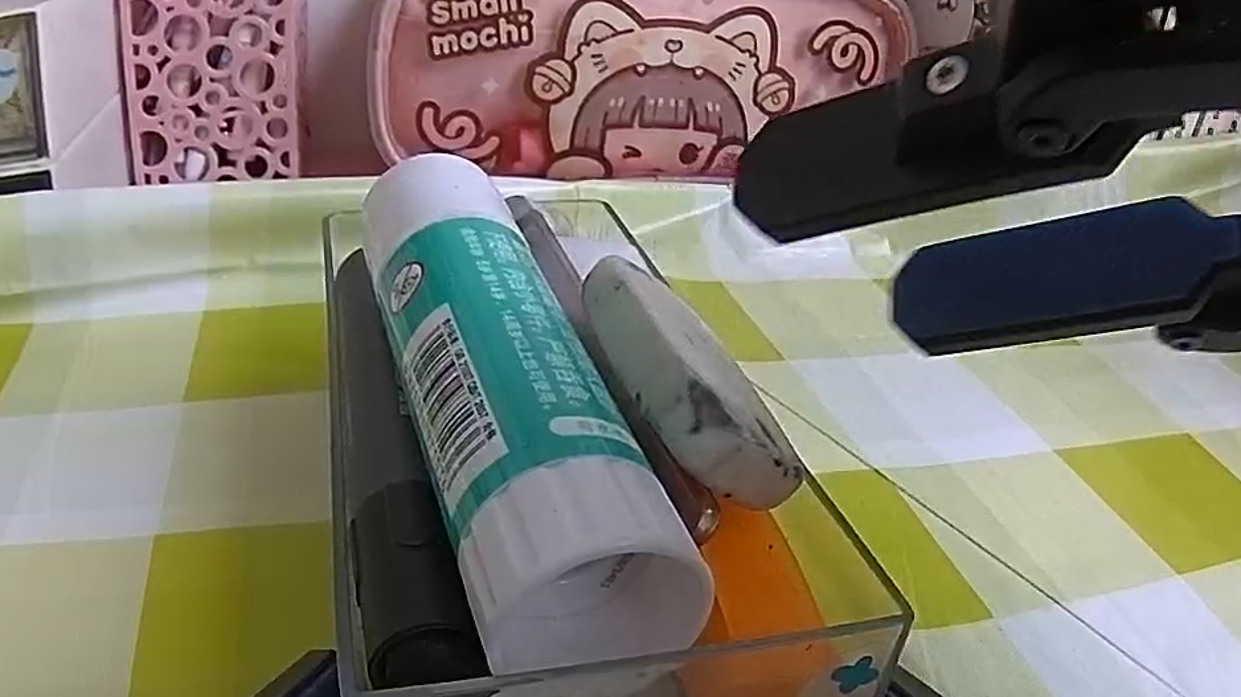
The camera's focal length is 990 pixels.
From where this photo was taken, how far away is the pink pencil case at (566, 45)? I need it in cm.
34.4 cm.
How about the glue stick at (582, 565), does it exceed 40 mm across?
No.
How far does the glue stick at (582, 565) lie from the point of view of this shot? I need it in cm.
11.3 cm.
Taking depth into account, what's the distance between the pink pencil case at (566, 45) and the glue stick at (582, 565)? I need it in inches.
11.1 in.
